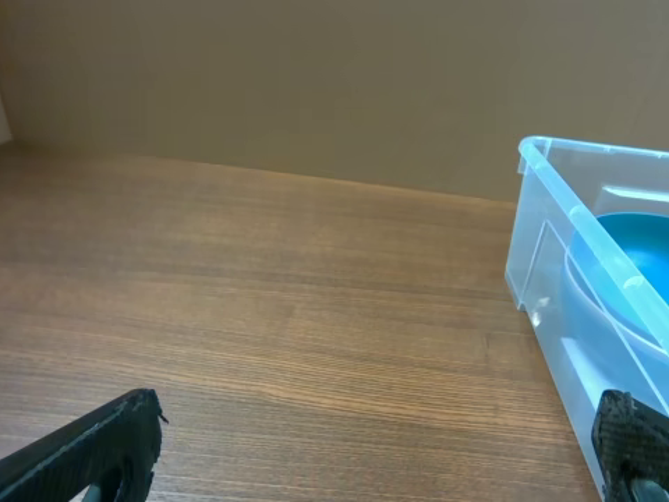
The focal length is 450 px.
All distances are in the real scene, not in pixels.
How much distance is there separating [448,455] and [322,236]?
0.27 meters

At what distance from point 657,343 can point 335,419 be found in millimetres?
190

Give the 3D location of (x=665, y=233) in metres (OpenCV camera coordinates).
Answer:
(0.310, -0.016, 0.392)

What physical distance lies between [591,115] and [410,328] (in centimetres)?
36.6

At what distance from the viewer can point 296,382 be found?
0.32 meters

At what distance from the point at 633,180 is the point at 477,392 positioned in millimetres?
254

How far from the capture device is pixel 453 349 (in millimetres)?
352

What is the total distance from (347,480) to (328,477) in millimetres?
11

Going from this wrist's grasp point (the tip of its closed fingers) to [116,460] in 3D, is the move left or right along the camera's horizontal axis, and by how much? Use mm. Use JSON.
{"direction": "left", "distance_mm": 48}

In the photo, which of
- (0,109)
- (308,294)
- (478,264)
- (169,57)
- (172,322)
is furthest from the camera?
(0,109)

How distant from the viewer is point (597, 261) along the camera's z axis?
10.04 inches

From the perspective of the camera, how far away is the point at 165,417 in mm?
289

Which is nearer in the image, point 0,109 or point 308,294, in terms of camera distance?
point 308,294

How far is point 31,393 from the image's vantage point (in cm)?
30.2

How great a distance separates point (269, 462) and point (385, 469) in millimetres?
68

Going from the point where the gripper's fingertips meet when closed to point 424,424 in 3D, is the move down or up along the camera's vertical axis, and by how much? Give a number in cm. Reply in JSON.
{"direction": "down", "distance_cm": 8.0}

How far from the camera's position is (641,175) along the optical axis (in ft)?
1.28

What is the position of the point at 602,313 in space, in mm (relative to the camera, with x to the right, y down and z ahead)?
(157, 36, 250)

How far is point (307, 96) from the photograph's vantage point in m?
0.56

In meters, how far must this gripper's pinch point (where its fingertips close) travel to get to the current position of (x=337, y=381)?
0.23

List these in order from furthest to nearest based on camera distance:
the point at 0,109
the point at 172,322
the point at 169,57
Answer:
the point at 0,109 → the point at 169,57 → the point at 172,322

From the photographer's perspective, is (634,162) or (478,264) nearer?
(634,162)

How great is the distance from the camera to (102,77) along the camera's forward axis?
589 millimetres

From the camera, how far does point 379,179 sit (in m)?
0.60

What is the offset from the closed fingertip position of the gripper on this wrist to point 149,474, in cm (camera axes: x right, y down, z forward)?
(-4.7, 1.2, 0.2)

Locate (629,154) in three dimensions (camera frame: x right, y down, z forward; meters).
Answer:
(0.269, -0.089, 0.385)
